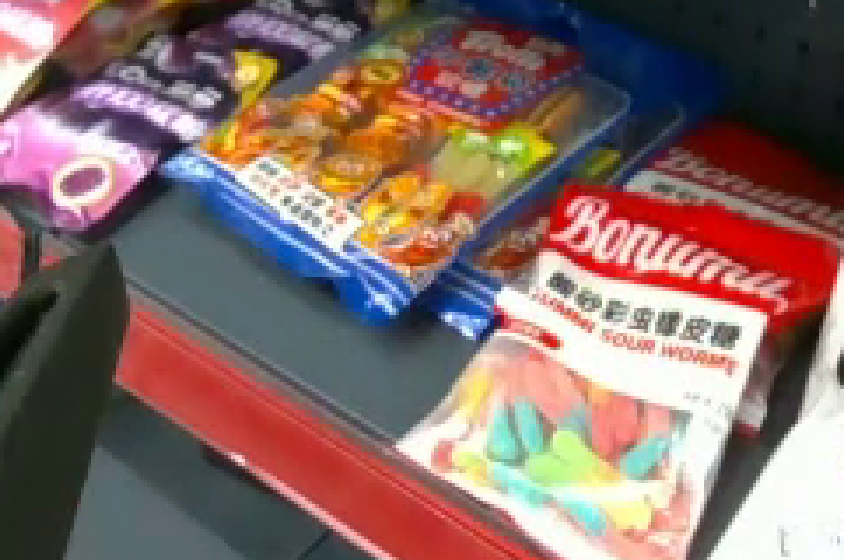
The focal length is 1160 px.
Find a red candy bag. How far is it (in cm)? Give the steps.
Location: (579, 428)
Edges: (498, 311), (729, 421)
Span in the image = √((729 - 498)² + (421 - 311)²) = 256 px
Actual span ≈ 10.7 cm
Distance = focal length × actual span / span in the image = 1160 × 10.7 / 256 = 48.5 cm
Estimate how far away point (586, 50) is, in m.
0.619
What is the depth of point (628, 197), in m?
0.515
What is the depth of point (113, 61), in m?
0.674
